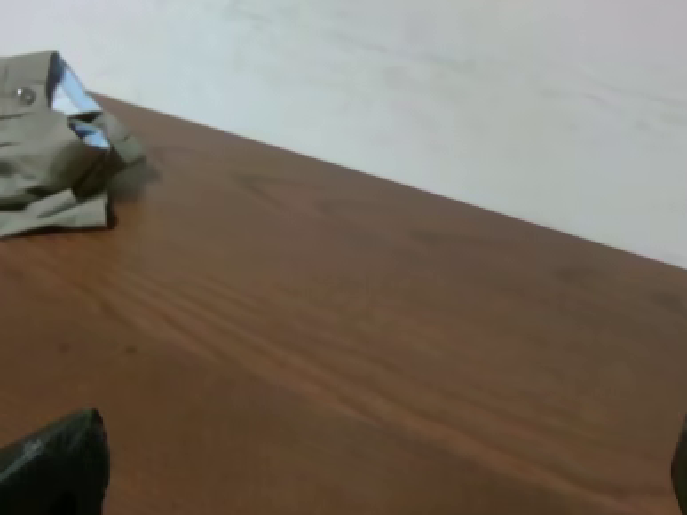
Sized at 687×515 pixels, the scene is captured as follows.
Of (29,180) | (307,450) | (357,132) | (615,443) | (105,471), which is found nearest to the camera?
(105,471)

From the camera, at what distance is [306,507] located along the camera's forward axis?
28.5 centimetres

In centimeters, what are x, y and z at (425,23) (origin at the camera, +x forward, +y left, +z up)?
(56.8, -8.3, 23.4)

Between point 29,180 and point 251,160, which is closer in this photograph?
point 29,180

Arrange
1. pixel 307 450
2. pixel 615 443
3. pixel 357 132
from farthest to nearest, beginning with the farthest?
pixel 357 132
pixel 615 443
pixel 307 450

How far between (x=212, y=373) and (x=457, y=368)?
0.522ft

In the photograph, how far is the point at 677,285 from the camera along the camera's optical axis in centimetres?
52.7

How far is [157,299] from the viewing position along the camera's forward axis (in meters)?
0.415

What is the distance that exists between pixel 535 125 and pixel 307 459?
407 millimetres

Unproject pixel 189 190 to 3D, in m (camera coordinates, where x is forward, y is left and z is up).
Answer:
(0.564, 0.147, 0.064)

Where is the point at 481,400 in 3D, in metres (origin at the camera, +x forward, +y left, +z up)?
(0.364, -0.089, -0.091)

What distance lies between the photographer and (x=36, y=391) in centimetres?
32.9

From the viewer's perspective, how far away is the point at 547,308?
0.465m

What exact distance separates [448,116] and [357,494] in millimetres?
417

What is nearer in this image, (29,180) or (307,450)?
(307,450)

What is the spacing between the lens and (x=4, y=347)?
35.6cm

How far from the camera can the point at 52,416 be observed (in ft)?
1.036

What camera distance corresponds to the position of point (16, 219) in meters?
0.460

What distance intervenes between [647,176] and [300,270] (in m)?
0.349

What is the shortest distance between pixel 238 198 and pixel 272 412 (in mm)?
282

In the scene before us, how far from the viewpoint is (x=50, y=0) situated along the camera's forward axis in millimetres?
748

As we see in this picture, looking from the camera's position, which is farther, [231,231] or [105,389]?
[231,231]

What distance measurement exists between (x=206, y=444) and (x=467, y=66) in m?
0.434
